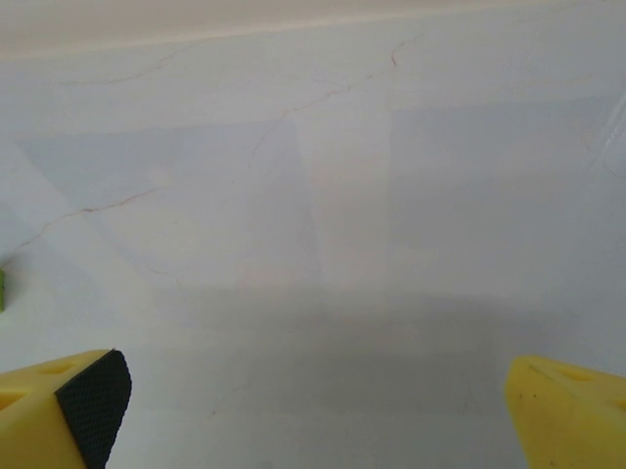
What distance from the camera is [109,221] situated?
23.2cm

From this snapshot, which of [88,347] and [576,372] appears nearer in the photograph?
[576,372]

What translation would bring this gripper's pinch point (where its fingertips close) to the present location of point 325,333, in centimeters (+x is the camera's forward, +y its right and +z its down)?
(7.4, 0.5, 1.0)

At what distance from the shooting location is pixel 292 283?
186mm

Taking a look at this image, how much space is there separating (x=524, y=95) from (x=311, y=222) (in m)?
0.169

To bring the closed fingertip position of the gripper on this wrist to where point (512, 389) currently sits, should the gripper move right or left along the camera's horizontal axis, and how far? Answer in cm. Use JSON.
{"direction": "right", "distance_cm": 4.7}

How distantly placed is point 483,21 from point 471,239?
235mm

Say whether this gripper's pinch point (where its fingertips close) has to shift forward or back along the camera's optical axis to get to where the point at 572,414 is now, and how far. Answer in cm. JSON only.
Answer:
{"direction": "back", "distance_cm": 2.2}

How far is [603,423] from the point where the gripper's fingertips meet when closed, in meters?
0.056

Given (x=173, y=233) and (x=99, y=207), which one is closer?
(x=173, y=233)

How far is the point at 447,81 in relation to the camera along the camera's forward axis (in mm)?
272

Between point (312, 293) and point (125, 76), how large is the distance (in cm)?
29.5

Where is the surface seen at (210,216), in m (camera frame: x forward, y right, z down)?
(0.222, -0.058, -0.011)

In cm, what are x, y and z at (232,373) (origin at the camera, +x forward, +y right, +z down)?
(16.2, -3.3, 5.9)

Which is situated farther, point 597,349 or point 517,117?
point 517,117

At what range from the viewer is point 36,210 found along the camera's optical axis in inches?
9.80

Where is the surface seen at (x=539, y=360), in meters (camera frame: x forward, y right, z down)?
(0.085, 0.051, 0.028)

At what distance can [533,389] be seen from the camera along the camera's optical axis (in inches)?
3.28

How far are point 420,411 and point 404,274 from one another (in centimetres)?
6.1

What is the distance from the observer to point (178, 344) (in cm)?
17.5

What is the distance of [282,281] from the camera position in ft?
0.615

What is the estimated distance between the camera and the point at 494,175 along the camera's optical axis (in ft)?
0.691

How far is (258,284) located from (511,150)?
16.2cm

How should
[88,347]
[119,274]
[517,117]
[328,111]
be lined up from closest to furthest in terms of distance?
[88,347], [119,274], [517,117], [328,111]

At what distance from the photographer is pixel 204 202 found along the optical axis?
0.230 metres

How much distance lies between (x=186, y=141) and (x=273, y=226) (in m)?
0.110

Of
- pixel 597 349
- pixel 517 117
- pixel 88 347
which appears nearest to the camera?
pixel 597 349
